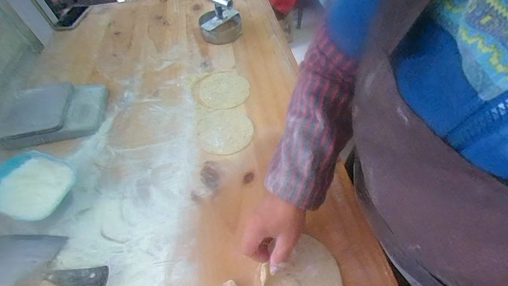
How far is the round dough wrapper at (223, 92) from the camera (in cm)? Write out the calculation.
Endpoints: (197, 90), (249, 90)
True span ≈ 14.0 cm
Span in pixels = 249 - 197 = 52 px
Focal length ≈ 240 px
Distance = focal length × true span / span in pixels = 240 × 14.0 / 52 = 64.6 cm
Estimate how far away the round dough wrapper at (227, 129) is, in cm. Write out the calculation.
Endpoints: (194, 132), (254, 132)
True span ≈ 14.0 cm
Span in pixels = 254 - 194 = 60 px
Distance = focal length × true span / span in pixels = 240 × 14.0 / 60 = 56.0 cm
